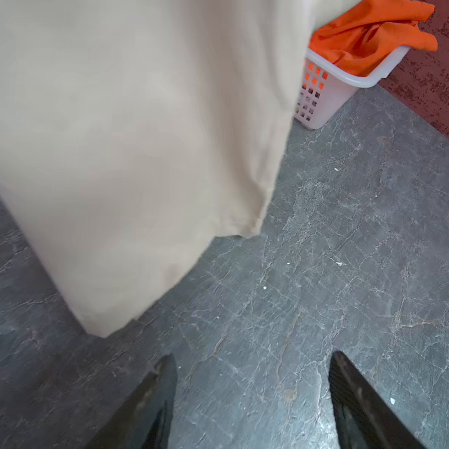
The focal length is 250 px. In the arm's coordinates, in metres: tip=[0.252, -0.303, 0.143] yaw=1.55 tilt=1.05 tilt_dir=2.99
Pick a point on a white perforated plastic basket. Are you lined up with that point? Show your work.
White perforated plastic basket: pixel (367, 81)
Going straight down, the gripper lands at: (213, 385)
Gap right in the image ≈ 0.144 m
Gap up in the image ≈ 0.273 m
Image right, in the arm's axes = (cos(yaw), sin(yaw)) = (cos(1.55), sin(1.55)) = (0.021, 1.000)
Image up, in the arm's axes = (-sin(yaw), cos(yaw)) = (-1.000, 0.021)
Move = gap right · image right + gap up · image up = 0.144 · (0.021, 1.000) + 0.273 · (-1.000, 0.021) = (-0.270, 0.150) m
Goal = tip + move = (0.252, -0.303) + (-0.270, 0.150) = (-0.018, -0.153) m
Distance to move = √((-0.270)² + 0.150²) = 0.309 m
Lined up (within 0.02 m)? 0.309 ≥ 0.02, so no
